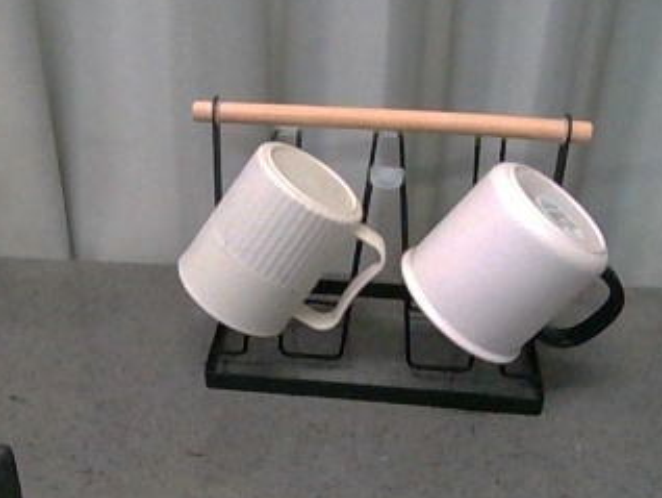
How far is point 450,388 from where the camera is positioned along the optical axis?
562 millimetres

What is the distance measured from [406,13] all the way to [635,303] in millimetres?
292

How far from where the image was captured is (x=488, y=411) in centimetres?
54.7

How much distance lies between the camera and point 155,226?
690mm

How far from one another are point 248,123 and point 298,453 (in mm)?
210

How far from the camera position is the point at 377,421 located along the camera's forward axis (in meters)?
0.53

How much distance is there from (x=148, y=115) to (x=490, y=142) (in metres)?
0.26

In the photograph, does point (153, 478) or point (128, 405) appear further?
point (128, 405)

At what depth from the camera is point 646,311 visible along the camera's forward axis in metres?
0.67

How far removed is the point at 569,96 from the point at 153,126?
1.053ft

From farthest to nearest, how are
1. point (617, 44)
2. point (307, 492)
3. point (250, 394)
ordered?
1. point (617, 44)
2. point (250, 394)
3. point (307, 492)

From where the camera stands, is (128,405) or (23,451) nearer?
(23,451)

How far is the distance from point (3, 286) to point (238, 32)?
0.914 ft

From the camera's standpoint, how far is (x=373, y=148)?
1.830 feet

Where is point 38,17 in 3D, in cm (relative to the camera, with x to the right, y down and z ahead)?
(-22.1, -17.5, 61.8)

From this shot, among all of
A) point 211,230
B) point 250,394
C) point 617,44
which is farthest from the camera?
point 617,44

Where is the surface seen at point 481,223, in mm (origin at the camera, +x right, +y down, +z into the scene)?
(84, -14, 473)

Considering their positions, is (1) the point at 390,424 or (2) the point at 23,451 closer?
(2) the point at 23,451

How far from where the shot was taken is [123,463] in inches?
19.22

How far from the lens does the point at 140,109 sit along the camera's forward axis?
63.9cm

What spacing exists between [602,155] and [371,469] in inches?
13.47

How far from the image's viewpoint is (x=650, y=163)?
671mm

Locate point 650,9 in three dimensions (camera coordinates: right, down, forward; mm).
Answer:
(233, -175, 629)
